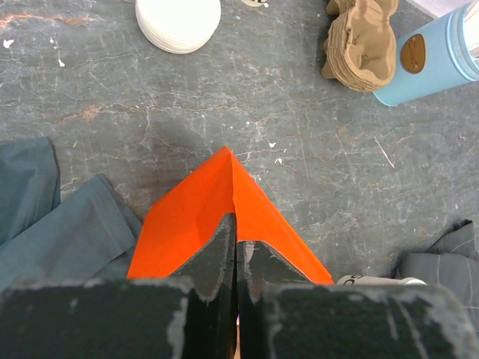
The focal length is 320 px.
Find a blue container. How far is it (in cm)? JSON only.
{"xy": [450, 67], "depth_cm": 44.3}
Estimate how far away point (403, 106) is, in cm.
59.2
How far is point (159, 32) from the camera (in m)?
0.35
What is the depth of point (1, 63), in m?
0.31
